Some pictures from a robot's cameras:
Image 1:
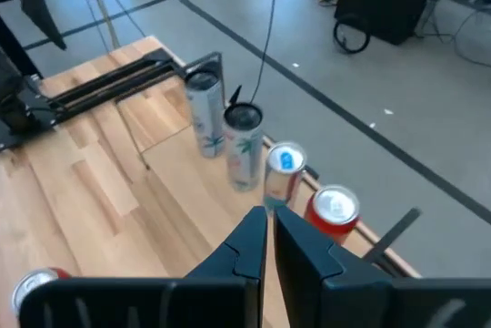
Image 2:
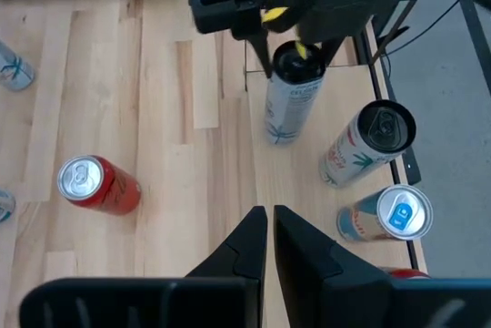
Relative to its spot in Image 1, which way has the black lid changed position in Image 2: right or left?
right
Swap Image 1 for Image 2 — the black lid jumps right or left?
right
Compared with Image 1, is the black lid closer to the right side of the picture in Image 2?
yes
